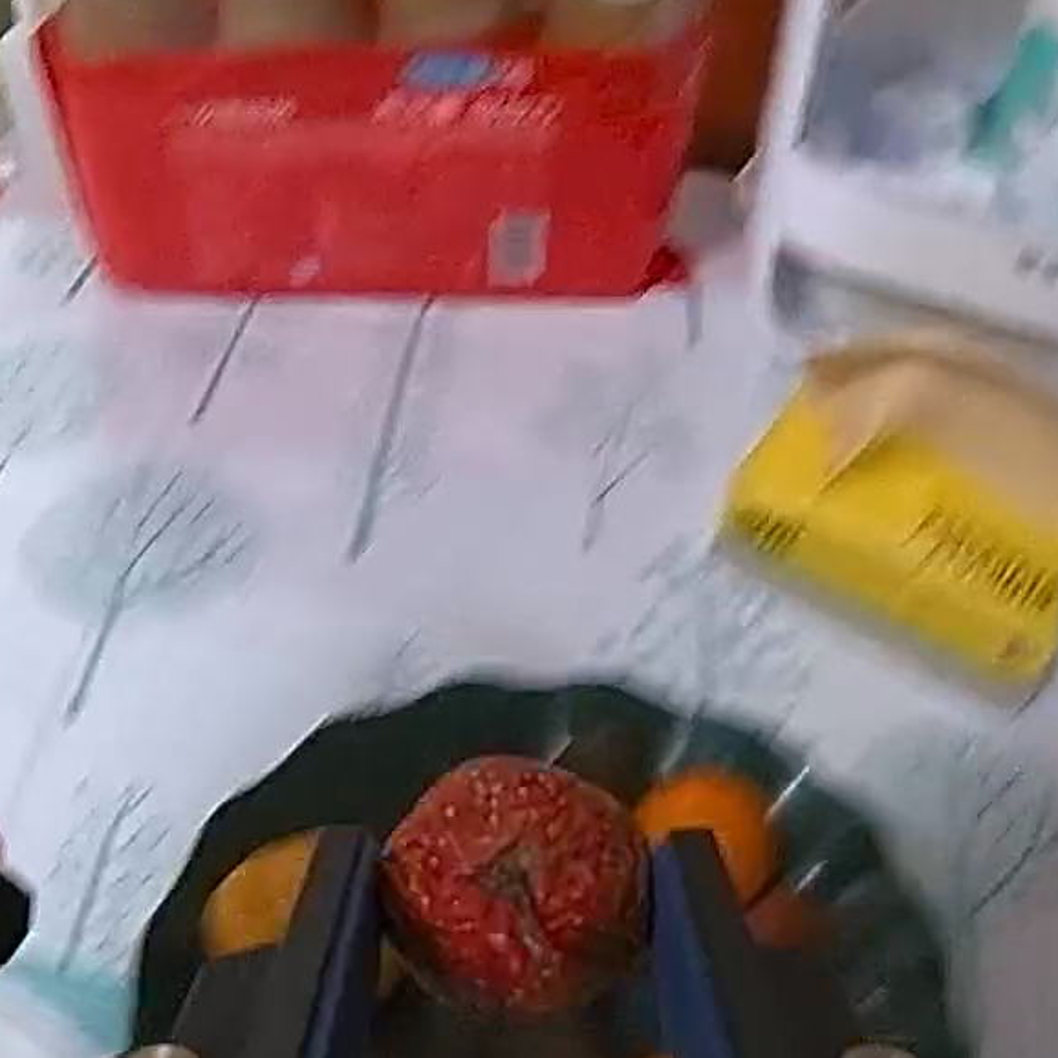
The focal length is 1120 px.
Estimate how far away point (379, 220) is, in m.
0.480
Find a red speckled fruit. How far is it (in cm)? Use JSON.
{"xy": [511, 885], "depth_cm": 11.2}
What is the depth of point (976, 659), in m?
0.374
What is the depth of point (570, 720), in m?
0.358
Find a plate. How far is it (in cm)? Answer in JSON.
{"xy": [883, 941], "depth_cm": 31.2}
